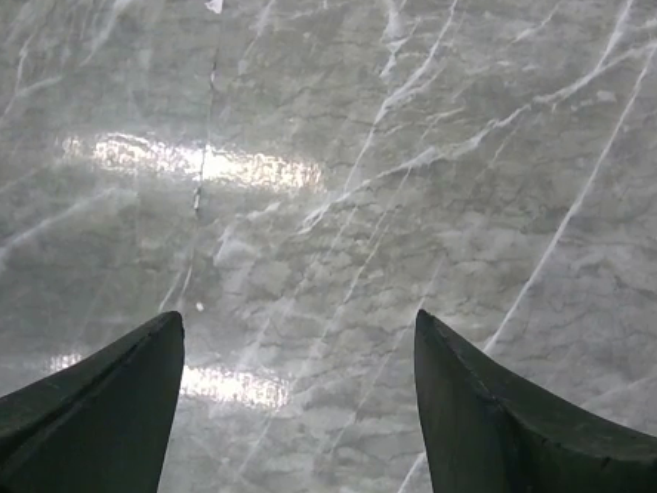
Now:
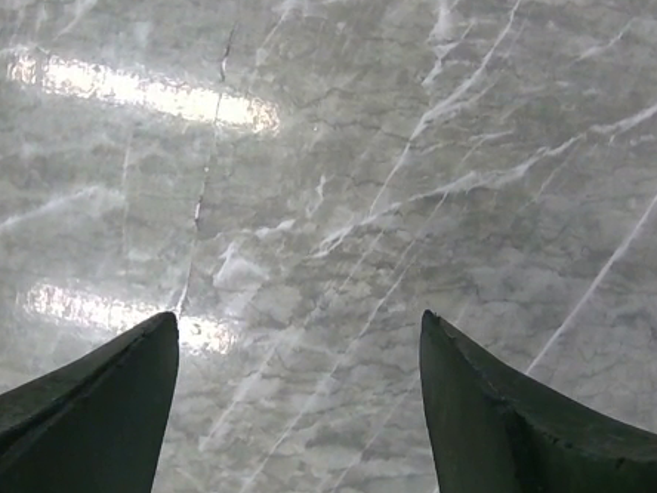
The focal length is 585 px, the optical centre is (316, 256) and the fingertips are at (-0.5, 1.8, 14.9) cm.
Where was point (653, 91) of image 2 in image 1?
[586, 61]
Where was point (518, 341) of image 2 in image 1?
[490, 297]
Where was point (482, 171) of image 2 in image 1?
[440, 145]
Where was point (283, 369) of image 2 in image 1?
[278, 337]
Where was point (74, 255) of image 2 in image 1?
[96, 248]
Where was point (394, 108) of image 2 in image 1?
[357, 99]
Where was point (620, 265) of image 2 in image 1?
[577, 220]
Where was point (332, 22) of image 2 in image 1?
[299, 33]
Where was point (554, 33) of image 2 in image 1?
[490, 21]
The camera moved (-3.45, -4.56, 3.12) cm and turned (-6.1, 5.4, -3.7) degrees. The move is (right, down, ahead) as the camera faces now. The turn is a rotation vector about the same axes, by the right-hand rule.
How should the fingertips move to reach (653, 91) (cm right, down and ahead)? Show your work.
Same point in image 1: (586, 61)
Lens distortion: small
Corrected for the turn = (586, 61) rotated by (6.1, -5.4, 3.7) degrees = (545, 15)
Parallax in x = 545 − 653 = -108 px
Pixels from centre = 545 − 316 = 229 px
Depth = (focal length × move right − pixels from centre × move ahead) / parallax = (585 × (-3.45) − 229 × 3.12) / (-108) = (-2018.25 − 714.48) / (-108) = -2732.73 / (-108) = 25.3 cm
Right of the camera ≈ 14.8 cm
Down from the camera ≈ -7.2 cm
From the fingertips = (right, down, depth) − fingertips = (14.8, -7.2, 25.3) − (-0.5, 1.8, 14.9) = (15.3, -9.0, 10.4) cm
If I closed now, would that point be between the fingertips? no
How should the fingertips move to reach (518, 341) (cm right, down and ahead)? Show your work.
Same point in image 1: (490, 297)
Lens distortion: small
Corrected for the turn = (490, 297) rotated by (6.1, -5.4, 3.7) degrees = (430, 244)
Parallax in y = 244 − 341 = -97 px
Pixels from centre = 244 − 256 = -12 px
Depth = (focal length × move down − pixels from centre × move ahead) / parallax = (585 × (-4.56) − (-12) × 3.12) / (-97) = (-2667.6 − (-37.44)) / (-97) = -2630.16 / (-97) = 27.1 cm
Right of the camera = (x − centre x) × depth / focal length = (518 − 316) × 27.1 / 585 = 9.4 cm
Down from the camera = (y − centre y) × depth / focal length = (341 − 256) × 27.1 / 585 = 3.9 cm
From the fingertips = (right, down, depth) − fingertips = (9.4, 3.9, 27.1) − (-0.5, 1.8, 14.9) = (9.9, 2.1, 12.2) cm
If I closed now, would that point be between the fingertips? no
